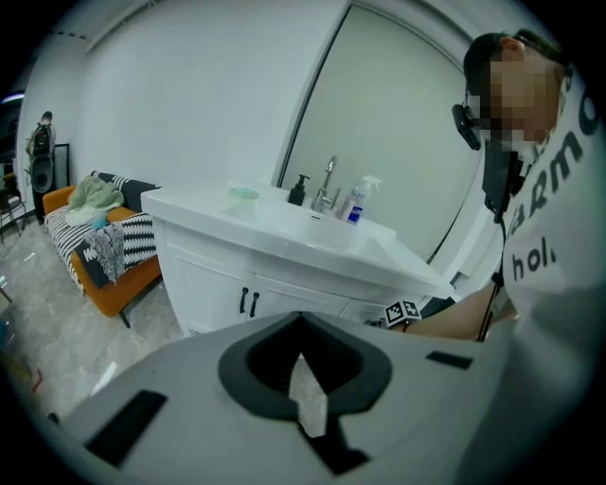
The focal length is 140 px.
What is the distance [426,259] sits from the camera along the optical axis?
3.712 feet

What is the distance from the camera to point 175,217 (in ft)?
0.86

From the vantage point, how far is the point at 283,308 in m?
0.42

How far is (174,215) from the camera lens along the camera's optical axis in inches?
10.27

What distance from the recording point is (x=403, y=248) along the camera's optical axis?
0.63 m

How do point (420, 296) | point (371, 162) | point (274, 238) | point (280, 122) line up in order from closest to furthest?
point (274, 238) < point (420, 296) < point (280, 122) < point (371, 162)

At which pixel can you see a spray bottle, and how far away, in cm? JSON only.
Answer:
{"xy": [356, 201], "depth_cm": 63.5}

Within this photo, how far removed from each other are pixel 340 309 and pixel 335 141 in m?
0.89

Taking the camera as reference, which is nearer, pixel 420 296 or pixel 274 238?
pixel 274 238

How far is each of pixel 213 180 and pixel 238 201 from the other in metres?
0.32

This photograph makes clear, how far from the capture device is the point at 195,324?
0.52 meters

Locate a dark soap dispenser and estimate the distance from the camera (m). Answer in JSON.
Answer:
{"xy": [299, 188], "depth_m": 0.628}

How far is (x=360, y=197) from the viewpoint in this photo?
0.63 metres

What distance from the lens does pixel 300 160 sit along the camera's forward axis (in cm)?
79.8

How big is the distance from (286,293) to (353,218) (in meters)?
0.49

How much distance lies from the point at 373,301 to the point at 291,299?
26.2 centimetres

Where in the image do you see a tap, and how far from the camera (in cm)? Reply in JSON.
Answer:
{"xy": [322, 201], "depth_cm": 65.7}

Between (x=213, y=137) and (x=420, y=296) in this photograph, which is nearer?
(x=420, y=296)

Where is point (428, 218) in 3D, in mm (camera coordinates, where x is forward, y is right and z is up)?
(942, 1052, 206)

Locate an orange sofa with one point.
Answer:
(114, 283)

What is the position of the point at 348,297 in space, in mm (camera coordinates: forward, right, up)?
(401, 143, -165)
